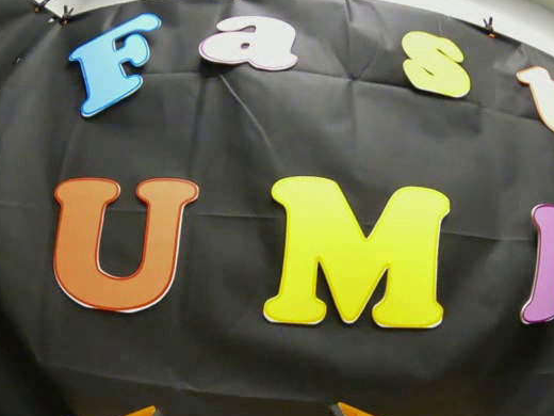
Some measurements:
* **the spot at pixel (81,80) depth beyond the spot at pixel (281,369) (cm):** 11.0
* **measured depth of the spot at pixel (289,149) (cm):** 64.2
* **the spot at pixel (130,389) depth estimate (cm):** 51.7
* **measured distance the spot at pixel (281,369) to the spot at pixel (449,318) (cm):** 35.1
